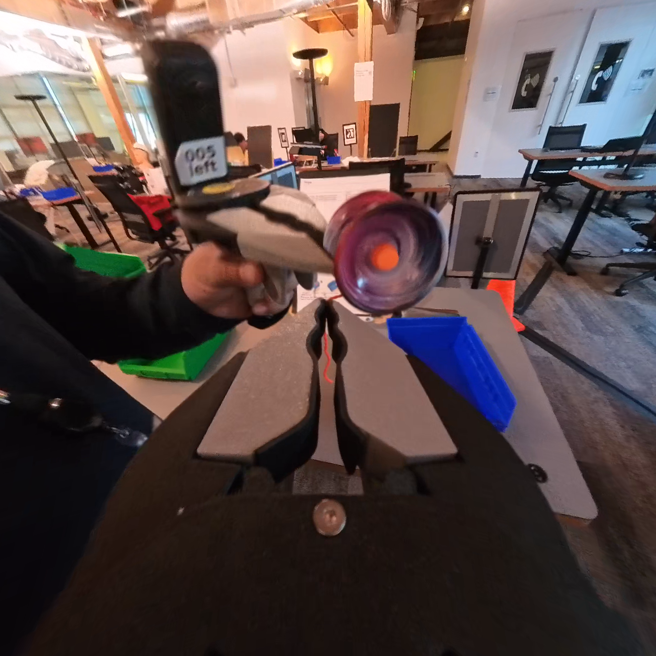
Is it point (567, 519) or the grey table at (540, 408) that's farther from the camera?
Probably the grey table at (540, 408).

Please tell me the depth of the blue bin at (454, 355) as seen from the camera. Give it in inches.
The camera is 30.1 in from the blue bin at (454, 355).

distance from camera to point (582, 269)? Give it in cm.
The depth is 262.2 cm.

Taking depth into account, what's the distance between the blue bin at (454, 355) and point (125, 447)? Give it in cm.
Approximately 74.3 cm.

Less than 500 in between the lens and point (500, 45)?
Yes.

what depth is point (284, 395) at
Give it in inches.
3.1 in.

